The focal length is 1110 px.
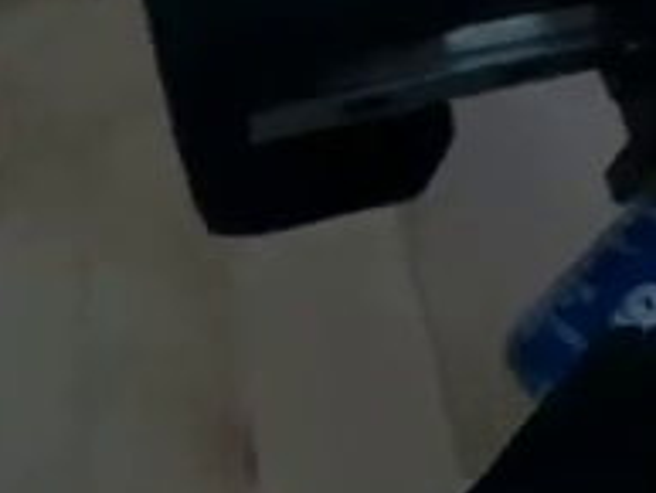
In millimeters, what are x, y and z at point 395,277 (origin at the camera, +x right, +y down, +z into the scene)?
(17, 7, 260)

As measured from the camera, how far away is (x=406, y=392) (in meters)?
0.24

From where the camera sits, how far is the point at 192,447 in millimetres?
269

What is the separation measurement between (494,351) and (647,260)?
0.355 ft

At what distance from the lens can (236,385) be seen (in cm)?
27.0

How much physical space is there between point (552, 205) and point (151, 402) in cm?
11.0

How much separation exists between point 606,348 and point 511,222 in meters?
0.16

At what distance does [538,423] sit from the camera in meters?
0.08

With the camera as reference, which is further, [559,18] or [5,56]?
[5,56]

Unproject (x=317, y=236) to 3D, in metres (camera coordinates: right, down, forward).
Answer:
(-0.001, -0.003, 0.281)

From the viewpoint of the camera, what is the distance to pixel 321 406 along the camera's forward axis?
25.2 centimetres

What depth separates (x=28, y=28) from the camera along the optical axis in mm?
428

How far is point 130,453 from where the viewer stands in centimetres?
27.9

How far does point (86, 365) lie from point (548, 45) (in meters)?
0.20

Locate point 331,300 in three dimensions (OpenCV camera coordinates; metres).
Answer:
(0.002, 0.013, 0.267)

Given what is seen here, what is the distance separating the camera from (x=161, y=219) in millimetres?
321

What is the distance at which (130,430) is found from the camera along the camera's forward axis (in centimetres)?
28.3

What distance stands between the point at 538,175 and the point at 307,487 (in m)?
0.09
